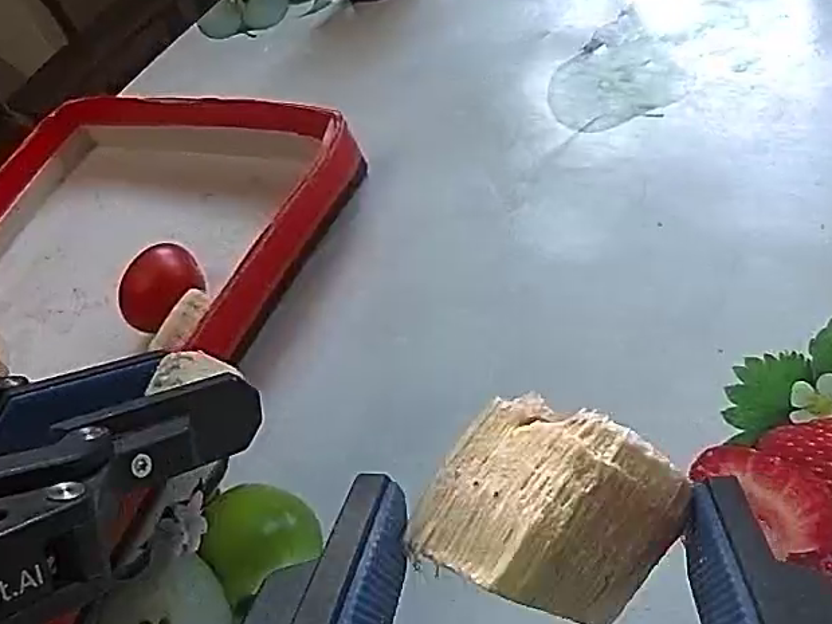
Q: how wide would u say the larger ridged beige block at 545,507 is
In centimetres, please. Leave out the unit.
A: 3.4
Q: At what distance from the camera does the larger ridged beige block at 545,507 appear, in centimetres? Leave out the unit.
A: 10.8
